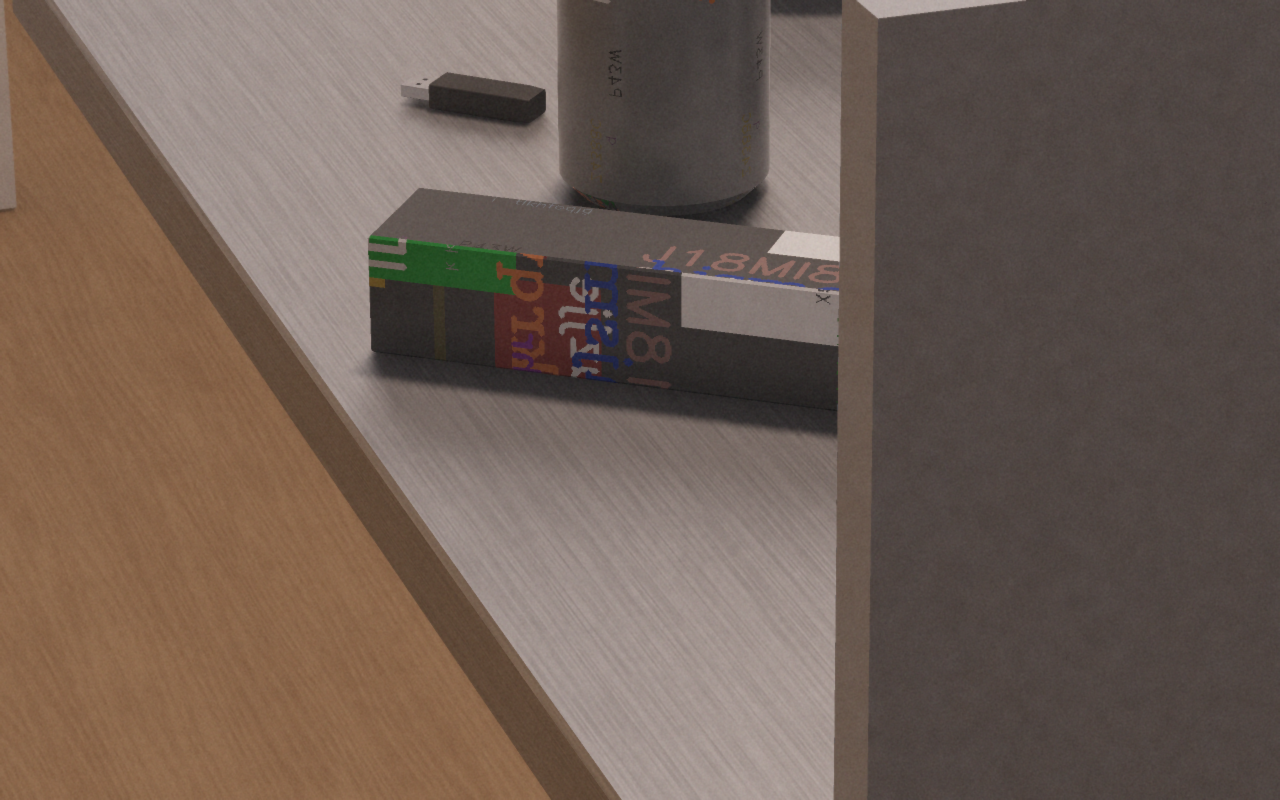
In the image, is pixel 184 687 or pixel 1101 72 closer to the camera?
pixel 1101 72

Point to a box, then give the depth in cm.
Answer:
(608, 297), 151.5 cm

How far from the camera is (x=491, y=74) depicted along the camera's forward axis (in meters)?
1.785

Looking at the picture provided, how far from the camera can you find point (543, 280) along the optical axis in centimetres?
152.0

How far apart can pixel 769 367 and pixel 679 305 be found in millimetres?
34

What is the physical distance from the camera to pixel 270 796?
286.2 cm

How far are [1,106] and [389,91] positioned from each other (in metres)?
1.951

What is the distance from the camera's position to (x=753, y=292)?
4.915 ft

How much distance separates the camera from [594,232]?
1535 mm

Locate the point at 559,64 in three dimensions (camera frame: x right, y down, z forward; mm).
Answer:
(-27, -114, 1658)

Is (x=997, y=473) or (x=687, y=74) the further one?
(x=687, y=74)

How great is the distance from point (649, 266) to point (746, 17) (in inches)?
6.13

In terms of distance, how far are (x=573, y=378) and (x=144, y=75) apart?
1.057ft

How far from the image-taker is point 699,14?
5.322 ft

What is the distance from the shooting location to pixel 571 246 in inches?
60.02

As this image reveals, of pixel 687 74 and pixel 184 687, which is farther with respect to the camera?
pixel 184 687

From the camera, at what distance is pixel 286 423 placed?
3.351 metres

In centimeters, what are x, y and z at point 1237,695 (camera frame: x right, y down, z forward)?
(13.2, 6.5, 107.7)
